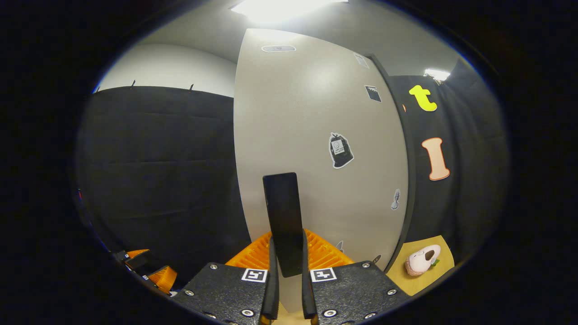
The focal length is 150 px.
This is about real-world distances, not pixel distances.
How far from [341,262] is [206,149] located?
0.812 meters

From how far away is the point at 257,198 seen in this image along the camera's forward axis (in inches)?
5.70

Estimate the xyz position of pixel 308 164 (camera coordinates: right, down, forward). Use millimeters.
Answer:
(22, -2, 170)

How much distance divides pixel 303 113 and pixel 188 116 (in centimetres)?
73.1

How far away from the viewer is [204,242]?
1.850 feet

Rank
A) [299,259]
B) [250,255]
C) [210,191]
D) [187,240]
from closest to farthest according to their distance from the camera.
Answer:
[250,255]
[299,259]
[187,240]
[210,191]

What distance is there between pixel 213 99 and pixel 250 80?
2.633 ft

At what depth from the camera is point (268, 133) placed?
0.157 meters

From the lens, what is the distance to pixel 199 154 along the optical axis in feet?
2.147

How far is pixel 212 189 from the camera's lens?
705mm

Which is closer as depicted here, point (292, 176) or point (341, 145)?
point (292, 176)

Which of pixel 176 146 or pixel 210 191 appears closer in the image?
pixel 176 146

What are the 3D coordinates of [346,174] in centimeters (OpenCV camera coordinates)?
(8.1, 1.4, 19.6)

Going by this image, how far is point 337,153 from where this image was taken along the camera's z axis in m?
0.192

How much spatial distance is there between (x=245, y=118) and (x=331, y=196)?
0.152 m

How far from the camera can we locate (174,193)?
504 millimetres

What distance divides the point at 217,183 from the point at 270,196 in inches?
29.16

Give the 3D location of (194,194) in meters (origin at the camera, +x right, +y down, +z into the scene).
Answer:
(-0.481, 0.166, 0.605)

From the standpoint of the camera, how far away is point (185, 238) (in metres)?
0.469

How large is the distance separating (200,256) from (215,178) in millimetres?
511

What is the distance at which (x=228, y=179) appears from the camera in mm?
814

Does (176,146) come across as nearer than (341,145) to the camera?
No

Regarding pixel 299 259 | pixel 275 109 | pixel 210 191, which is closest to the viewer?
pixel 299 259
